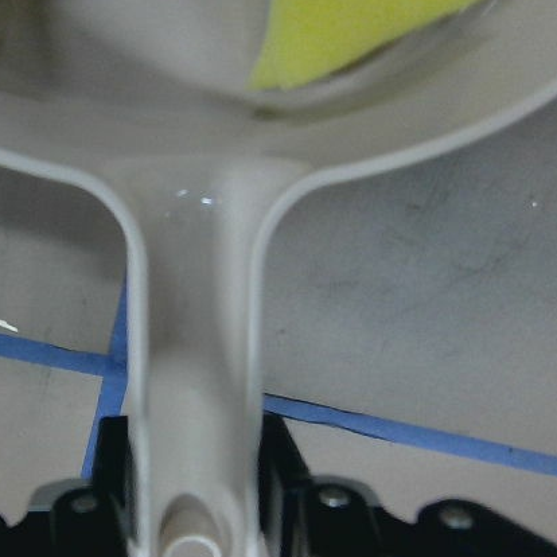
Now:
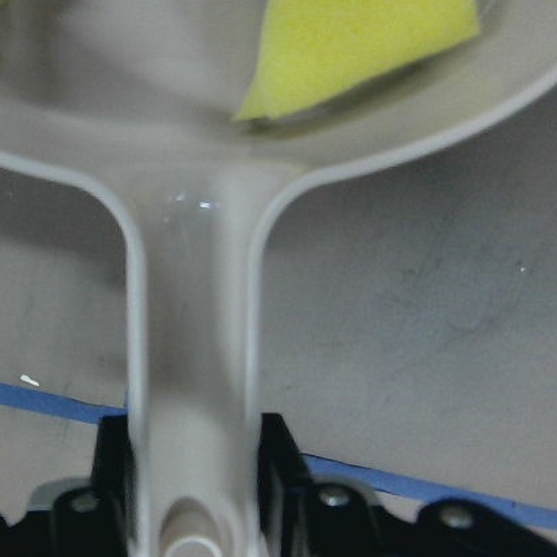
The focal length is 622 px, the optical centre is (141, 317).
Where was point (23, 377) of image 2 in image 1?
[0, 322]
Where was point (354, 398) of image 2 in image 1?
[351, 342]
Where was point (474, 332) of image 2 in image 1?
[479, 272]
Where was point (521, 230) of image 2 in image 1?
[535, 161]
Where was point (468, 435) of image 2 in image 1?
[468, 379]
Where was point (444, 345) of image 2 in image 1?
[448, 285]
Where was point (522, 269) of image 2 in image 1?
[534, 204]
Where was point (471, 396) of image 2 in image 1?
[473, 339]
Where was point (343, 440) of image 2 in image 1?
[338, 386]
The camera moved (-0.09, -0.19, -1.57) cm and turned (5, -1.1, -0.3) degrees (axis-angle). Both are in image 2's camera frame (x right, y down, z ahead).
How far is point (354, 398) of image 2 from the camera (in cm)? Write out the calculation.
Match in image 1: (351, 342)
Lens distortion: small
Without the rotation = (351, 342) rotated by (-5, 1.1, 0.3) degrees = (366, 398)
Shift in x = 366 - 354 = 12 px
Pixels from centre = 366 - 141 = 225 px
Depth = (focal length * move right - pixels from centre * move ahead) / shift = (622 * (-0.09) - 225 * (-1.57)) / 12 = (-55.98 - (-353.25)) / 12 = 297.27 / 12 = 24.8 cm
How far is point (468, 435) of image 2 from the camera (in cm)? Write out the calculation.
Match in image 1: (468, 379)
Lens distortion: small
Without the rotation = (468, 379) rotated by (-5, 1.1, 0.3) degrees = (487, 437)
Shift in x = 487 - 468 = 19 px
Pixels from centre = 487 - 141 = 346 px
Depth = (focal length * move right - pixels from centre * move ahead) / shift = (622 * (-0.09) - 346 * (-1.57)) / 19 = (-55.98 - (-543.22)) / 19 = 487.24 / 19 = 25.6 cm
